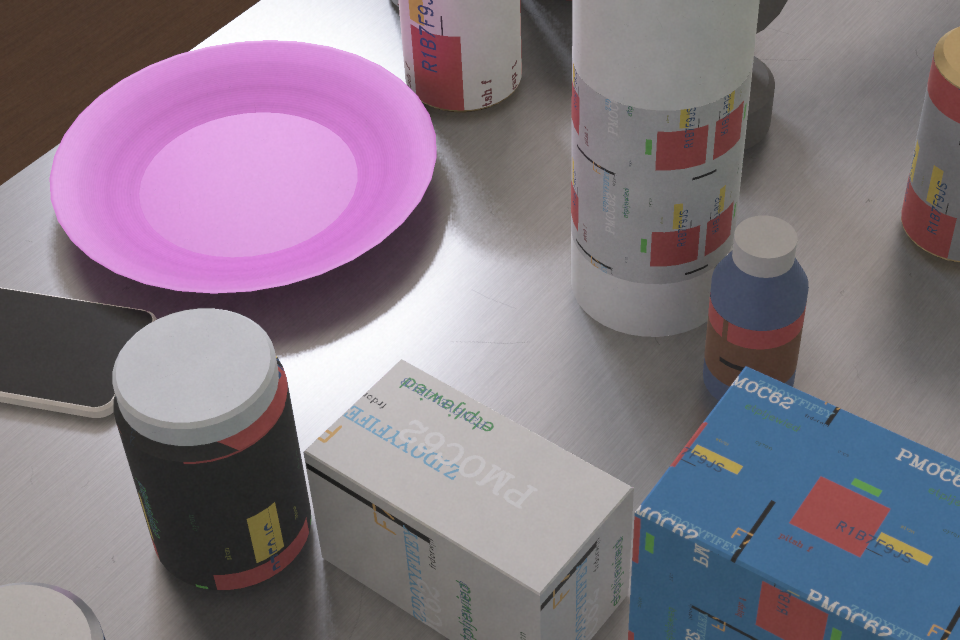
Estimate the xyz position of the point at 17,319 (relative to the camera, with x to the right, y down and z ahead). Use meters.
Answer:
(-0.253, 0.000, 0.891)

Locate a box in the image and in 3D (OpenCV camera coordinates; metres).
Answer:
(468, 515), at (-0.005, 0.083, 0.696)

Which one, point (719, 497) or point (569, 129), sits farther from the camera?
point (569, 129)

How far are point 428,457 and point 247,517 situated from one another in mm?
87

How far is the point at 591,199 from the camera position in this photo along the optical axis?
82.8cm

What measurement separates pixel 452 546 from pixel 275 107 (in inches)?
16.31

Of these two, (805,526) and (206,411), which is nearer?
(805,526)

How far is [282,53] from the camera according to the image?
1029 millimetres

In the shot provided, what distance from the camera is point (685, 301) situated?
86.0 centimetres

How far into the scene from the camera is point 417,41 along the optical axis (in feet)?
3.223

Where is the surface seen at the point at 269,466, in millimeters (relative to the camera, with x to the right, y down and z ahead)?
(-93, 65, 721)

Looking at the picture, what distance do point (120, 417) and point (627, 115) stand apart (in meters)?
0.273

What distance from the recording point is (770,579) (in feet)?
1.281

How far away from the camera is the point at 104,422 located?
0.848 metres

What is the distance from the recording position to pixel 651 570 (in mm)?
418

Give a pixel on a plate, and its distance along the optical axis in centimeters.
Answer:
[243, 166], 98.0 centimeters

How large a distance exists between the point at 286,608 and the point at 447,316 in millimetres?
201

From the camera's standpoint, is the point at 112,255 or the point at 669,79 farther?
the point at 112,255

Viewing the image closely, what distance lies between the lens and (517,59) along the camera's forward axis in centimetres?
100.8
